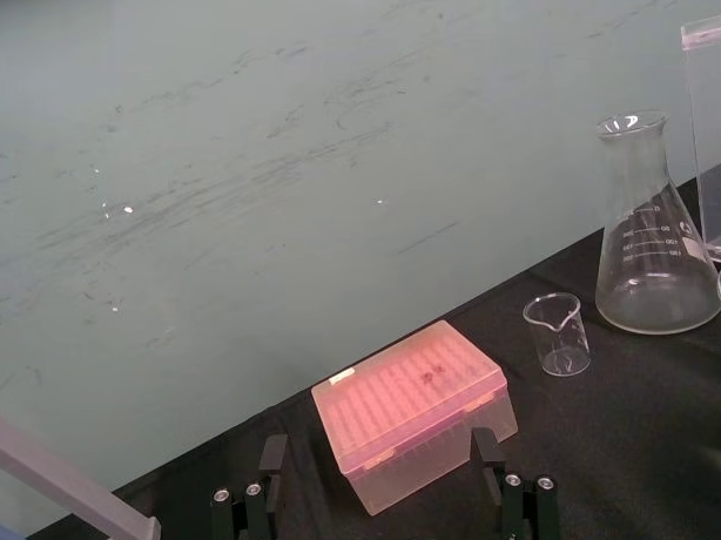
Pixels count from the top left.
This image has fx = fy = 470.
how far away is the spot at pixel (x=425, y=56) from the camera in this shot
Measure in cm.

61.8

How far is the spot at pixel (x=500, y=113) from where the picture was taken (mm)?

673

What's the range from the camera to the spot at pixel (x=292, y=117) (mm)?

590

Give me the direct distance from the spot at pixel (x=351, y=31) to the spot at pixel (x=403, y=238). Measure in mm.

283

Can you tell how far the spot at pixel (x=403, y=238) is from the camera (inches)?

26.9

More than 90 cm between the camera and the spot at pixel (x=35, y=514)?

Nope.

